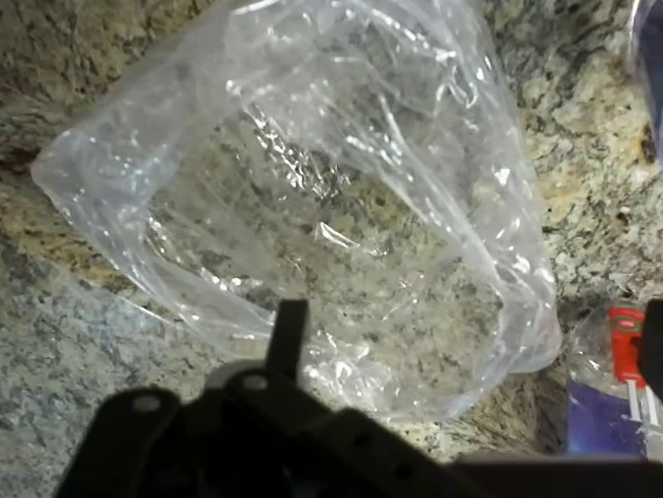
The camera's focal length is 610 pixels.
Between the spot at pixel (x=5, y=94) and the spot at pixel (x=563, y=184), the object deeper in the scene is the spot at pixel (x=5, y=94).
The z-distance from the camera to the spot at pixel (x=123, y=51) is 0.387 meters.
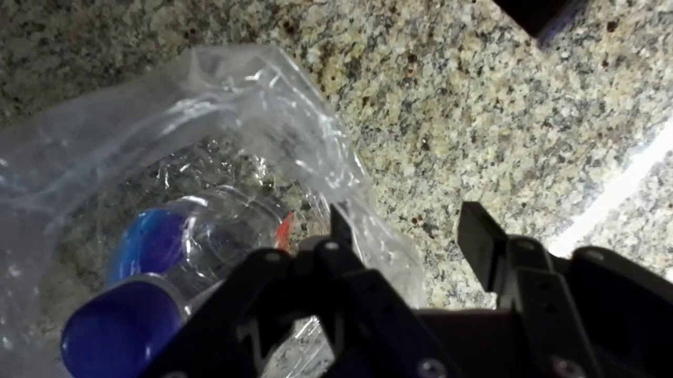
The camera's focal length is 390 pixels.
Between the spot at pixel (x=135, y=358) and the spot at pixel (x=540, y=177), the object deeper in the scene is the spot at pixel (x=540, y=177).
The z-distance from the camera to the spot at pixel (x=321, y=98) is 0.285 meters.
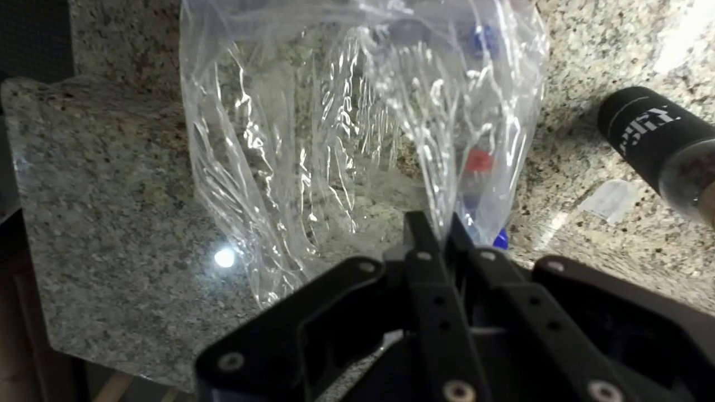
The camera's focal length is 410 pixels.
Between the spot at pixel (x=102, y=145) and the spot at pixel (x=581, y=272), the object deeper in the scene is the spot at pixel (x=102, y=145).
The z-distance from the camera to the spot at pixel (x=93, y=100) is 0.500 meters.
